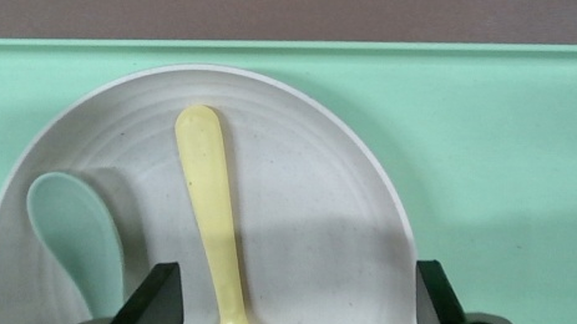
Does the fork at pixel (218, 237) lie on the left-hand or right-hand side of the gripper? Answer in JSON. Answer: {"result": "left"}
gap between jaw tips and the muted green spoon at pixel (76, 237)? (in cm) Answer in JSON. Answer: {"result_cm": 12.9}
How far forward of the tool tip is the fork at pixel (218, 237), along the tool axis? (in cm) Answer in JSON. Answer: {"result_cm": 6.6}
